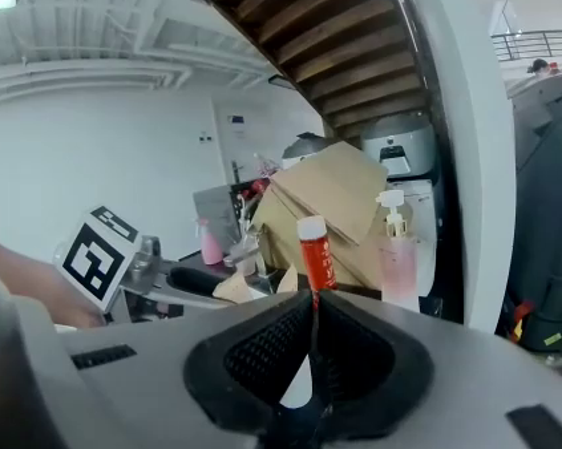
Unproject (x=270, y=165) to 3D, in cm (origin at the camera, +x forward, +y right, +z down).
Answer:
(126.1, -7.5, -37.7)

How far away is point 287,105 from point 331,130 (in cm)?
151.5

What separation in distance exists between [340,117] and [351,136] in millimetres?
303

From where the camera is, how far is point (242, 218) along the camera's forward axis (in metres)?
1.02

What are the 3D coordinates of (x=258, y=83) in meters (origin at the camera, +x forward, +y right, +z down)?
(2.717, -0.438, -2.205)

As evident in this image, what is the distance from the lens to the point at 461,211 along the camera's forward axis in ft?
3.32

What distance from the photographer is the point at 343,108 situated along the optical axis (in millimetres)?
2050

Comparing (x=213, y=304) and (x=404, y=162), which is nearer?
(x=213, y=304)

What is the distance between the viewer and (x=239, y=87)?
278.0 cm

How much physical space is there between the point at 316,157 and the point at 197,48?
2.15 metres

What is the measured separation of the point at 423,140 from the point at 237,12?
74.54 inches

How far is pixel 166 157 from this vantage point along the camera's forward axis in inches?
90.46

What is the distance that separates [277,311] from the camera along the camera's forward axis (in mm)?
94

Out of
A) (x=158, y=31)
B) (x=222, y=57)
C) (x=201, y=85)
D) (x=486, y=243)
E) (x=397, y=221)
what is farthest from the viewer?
(x=201, y=85)

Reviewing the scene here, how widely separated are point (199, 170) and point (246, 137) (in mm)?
939

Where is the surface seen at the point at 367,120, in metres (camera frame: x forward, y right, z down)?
(2.138, 1.068, -1.305)

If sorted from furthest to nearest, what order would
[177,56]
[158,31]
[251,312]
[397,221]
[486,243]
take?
[177,56], [158,31], [486,243], [397,221], [251,312]

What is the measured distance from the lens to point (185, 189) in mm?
2508

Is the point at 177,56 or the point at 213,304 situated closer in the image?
the point at 213,304

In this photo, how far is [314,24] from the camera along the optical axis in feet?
3.90

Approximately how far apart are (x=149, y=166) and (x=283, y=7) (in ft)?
7.19

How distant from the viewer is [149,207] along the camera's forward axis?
224.4 centimetres

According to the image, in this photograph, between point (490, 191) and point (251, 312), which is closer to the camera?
point (251, 312)
